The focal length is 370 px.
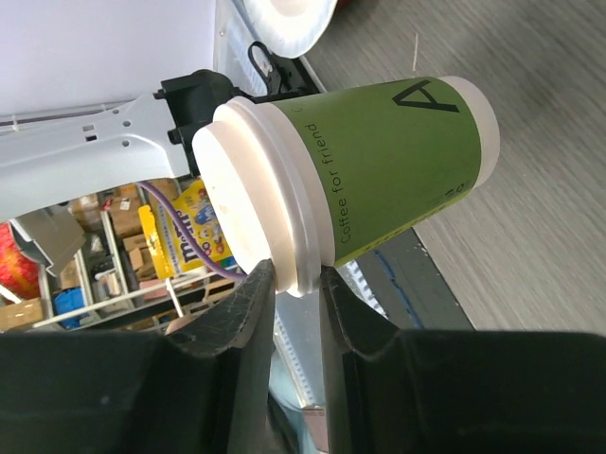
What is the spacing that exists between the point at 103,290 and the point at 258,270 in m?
4.656

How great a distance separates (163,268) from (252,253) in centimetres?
61.9

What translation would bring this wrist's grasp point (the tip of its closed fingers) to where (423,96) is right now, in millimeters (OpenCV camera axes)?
(53, -73, 5)

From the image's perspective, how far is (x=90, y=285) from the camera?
13.607 ft

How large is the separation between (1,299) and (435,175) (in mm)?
4754

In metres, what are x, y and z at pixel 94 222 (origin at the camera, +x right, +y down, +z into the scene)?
(-2.798, -0.052, 4.899)

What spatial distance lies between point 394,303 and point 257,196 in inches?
10.50

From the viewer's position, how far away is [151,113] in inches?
12.44

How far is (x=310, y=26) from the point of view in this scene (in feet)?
0.954

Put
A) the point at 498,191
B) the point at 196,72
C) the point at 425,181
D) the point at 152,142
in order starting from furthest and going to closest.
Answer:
the point at 196,72 > the point at 152,142 > the point at 498,191 > the point at 425,181

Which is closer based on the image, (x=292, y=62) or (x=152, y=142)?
(x=152, y=142)

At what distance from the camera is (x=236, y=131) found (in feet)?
0.439

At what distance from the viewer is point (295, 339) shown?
0.682 meters

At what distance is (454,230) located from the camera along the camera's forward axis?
0.271 meters

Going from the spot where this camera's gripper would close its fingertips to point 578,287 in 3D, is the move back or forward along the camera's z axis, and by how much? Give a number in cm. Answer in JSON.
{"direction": "forward", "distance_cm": 5.1}

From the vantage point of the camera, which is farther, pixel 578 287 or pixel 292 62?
pixel 292 62

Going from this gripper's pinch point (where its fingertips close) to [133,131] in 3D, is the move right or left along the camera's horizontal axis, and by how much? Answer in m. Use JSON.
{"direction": "left", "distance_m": 0.139}

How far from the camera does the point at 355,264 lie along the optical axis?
1.338 feet

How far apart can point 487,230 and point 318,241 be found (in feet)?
0.531

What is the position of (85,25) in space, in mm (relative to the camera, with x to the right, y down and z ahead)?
(-313, -289, 525)

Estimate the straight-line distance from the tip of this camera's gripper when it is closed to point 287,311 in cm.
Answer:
55.4

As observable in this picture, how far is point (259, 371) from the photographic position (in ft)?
0.236

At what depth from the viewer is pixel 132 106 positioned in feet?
1.034

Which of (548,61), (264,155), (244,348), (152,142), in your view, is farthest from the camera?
(152,142)

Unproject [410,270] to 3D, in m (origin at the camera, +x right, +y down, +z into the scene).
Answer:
(0.094, 0.038, 0.328)

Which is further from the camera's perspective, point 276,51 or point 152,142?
point 276,51

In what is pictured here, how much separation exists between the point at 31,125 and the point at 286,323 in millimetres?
565
